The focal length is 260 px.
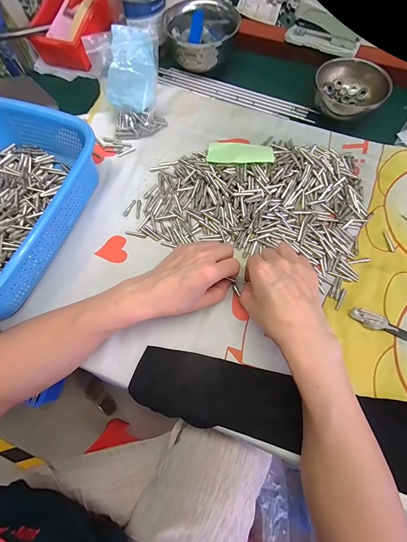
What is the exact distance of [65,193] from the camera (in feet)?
0.961

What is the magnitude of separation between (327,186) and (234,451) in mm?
383

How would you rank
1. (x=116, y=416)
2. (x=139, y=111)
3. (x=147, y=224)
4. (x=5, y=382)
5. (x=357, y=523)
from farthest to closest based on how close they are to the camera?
1. (x=116, y=416)
2. (x=139, y=111)
3. (x=147, y=224)
4. (x=5, y=382)
5. (x=357, y=523)

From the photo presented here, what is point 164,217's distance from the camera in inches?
13.90

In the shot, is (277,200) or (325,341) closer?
(325,341)

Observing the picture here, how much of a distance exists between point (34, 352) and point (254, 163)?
349mm

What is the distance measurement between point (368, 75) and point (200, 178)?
30.4 cm

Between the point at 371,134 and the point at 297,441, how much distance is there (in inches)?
17.39

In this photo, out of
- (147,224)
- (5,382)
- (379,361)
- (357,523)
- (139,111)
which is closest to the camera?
(357,523)

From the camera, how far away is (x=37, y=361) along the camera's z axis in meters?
0.256

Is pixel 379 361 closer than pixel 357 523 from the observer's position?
No

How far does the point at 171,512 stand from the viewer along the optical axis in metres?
0.330

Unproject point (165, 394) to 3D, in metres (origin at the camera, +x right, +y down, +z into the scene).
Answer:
(-0.041, 0.133, 0.274)

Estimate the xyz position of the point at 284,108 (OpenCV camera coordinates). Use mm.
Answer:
(134, -268, 422)

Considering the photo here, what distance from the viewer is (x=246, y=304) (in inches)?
10.96

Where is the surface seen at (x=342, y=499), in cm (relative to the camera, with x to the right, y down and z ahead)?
(10.9, 18.0, 20.2)

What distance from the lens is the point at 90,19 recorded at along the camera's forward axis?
433 mm

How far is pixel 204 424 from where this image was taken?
0.263m

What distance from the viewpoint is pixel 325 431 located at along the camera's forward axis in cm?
20.9

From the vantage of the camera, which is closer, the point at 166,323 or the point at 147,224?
the point at 166,323

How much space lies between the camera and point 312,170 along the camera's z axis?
0.364 metres

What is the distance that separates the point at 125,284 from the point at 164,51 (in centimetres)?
46.0

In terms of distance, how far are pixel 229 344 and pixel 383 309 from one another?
186 mm
